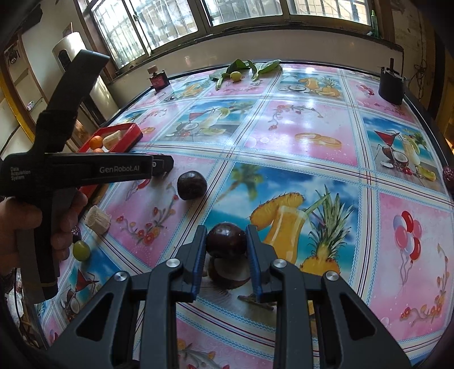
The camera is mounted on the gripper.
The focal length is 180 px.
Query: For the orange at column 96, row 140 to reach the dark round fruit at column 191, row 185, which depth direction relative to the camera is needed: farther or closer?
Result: closer
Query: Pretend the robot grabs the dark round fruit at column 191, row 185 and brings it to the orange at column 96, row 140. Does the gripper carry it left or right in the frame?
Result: left
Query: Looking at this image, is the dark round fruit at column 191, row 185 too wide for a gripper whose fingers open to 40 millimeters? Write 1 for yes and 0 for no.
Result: 0
